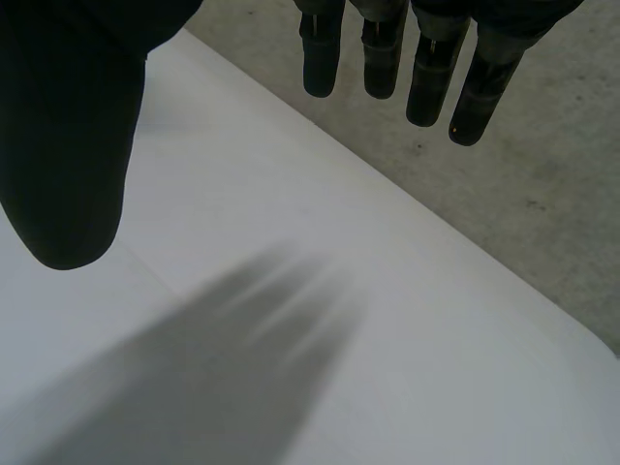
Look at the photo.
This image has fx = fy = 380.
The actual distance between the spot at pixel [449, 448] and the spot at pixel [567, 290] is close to 50.3 cm.
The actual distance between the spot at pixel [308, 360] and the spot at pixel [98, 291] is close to 12.5 cm.
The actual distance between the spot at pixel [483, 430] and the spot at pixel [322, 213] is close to 23.7 cm.
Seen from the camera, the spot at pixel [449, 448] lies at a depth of 24.0 cm.
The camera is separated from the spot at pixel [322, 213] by 40.4 cm.
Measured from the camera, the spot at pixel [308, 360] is 23.3 cm away.
